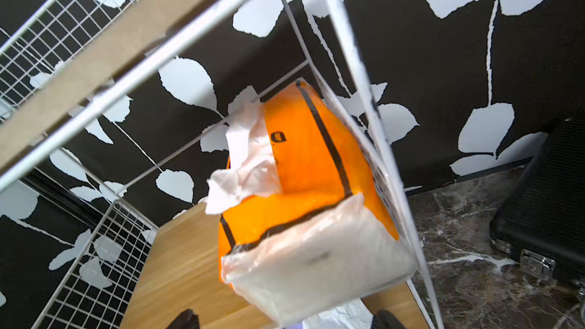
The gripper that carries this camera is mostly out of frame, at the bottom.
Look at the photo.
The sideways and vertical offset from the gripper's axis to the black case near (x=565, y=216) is 12.6 inches to the right and 2.8 inches down.
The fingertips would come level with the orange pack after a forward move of 2.0 inches.
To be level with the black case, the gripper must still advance 6.7 inches.
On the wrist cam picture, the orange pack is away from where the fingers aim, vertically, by 1.4 inches up.
